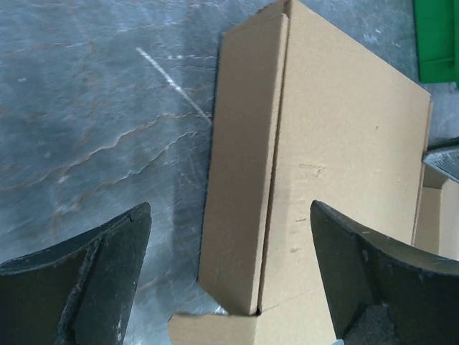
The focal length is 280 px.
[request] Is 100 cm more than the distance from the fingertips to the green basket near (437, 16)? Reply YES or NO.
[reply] YES
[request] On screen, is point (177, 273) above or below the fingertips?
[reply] below
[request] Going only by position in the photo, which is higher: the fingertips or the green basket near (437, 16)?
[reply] the green basket near (437, 16)
